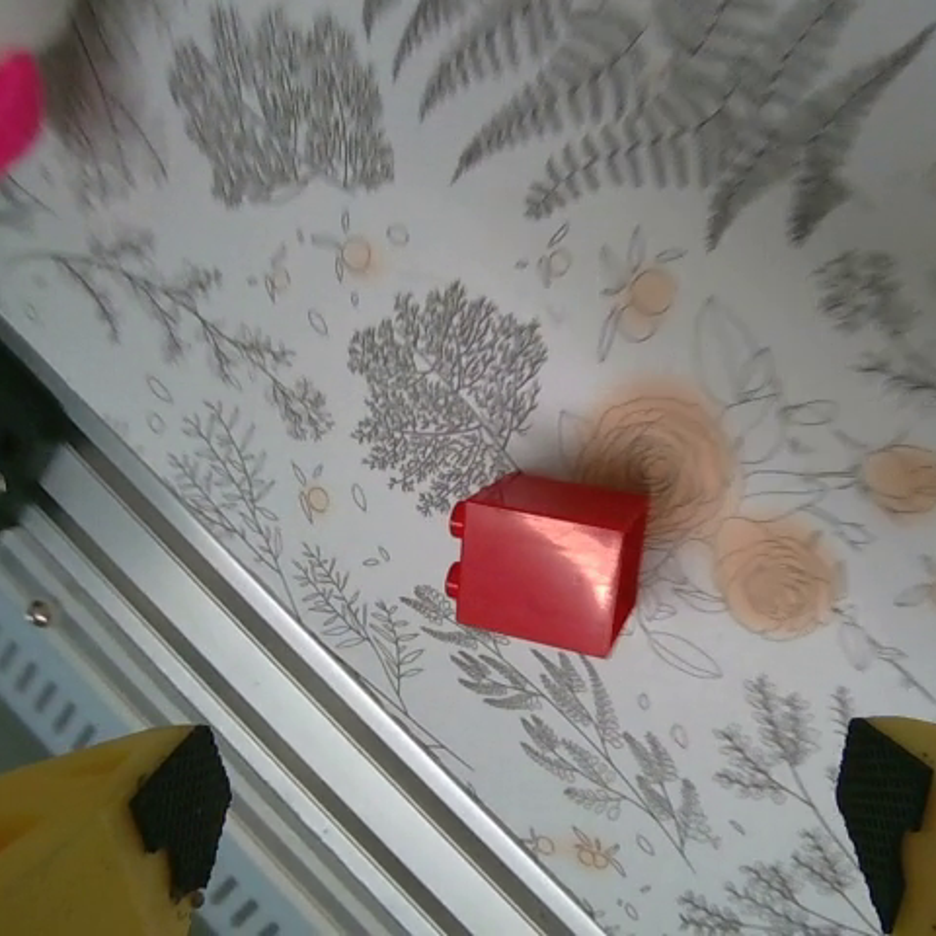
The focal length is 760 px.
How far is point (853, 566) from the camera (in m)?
0.18
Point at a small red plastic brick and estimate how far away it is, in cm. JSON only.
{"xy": [546, 564], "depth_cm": 17.3}
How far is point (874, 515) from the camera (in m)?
0.18
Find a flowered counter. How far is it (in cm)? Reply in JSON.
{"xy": [909, 215], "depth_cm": 16.3}
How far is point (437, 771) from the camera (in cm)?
23.4
